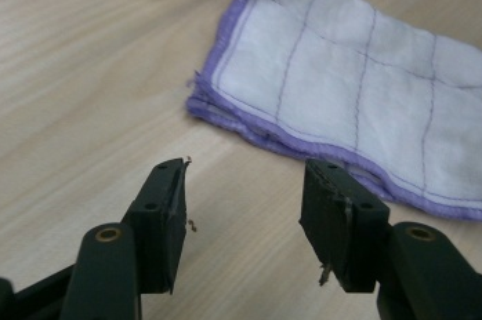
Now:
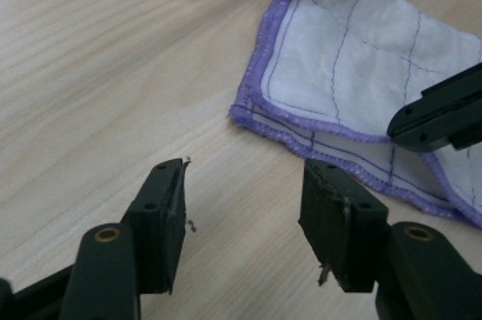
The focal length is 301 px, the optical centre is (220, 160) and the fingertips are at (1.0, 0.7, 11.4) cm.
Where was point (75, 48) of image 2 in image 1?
[34, 45]
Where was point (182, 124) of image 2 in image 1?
[139, 116]
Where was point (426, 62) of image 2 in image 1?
[381, 56]
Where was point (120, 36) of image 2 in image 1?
[81, 33]
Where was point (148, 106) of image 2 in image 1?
[105, 99]
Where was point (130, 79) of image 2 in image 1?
[88, 73]
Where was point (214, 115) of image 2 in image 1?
[170, 106]
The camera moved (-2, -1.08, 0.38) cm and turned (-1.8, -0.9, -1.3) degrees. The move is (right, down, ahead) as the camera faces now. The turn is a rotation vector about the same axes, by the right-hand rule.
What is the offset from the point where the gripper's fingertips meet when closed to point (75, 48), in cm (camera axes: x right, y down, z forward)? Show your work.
Same point in image 1: (34, 45)
Lens distortion: small
Without the rotation = (34, 45) rotated by (1.8, 0.9, 1.3) degrees = (41, 31)
Disparity in x = 41 - 75 = -34 px
Pixels from centre = 41 - 220 = -179 px
Depth = (focal length * move right - pixels from centre * move ahead) / disparity = (301 * (-2) - (-179) * 0.38) / (-34) = (-602 - (-68.02)) / (-34) = -533.98 / (-34) = 15.7 cm
Right of the camera = (x - centre x) * depth / focal length = (75 - 220) * 15.7 / 301 = -7.6 cm
Down from the camera = (y - centre y) * depth / focal length = (48 - 160) * 15.7 / 301 = -5.8 cm
From the fingertips = (right, down, depth) - fingertips = (-7.6, -5.8, 15.7) - (1.0, 0.7, 11.4) = (-8.6, -6.5, 4.3) cm
If I closed now, would that point be between the fingertips? no
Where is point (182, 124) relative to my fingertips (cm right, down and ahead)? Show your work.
Same point in image 1: (139, 116)
Lens distortion: small
Without the rotation = (139, 116) rotated by (1.8, 0.9, 1.3) degrees = (145, 105)
Disparity in x = 145 - 182 = -37 px
Pixels from centre = 145 - 220 = -75 px
Depth = (focal length * move right - pixels from centre * move ahead) / disparity = (301 * (-2) - (-75) * 0.38) / (-37) = (-602 - (-28.5)) / (-37) = -573.5 / (-37) = 15.5 cm
Right of the camera = (x - centre x) * depth / focal length = (182 - 220) * 15.5 / 301 = -2.0 cm
Down from the camera = (y - centre y) * depth / focal length = (124 - 160) * 15.5 / 301 = -1.9 cm
From the fingertips = (right, down, depth) - fingertips = (-2.0, -1.9, 15.5) - (1.0, 0.7, 11.4) = (-3.0, -2.6, 4.1) cm
If I closed now, would that point be between the fingertips? no
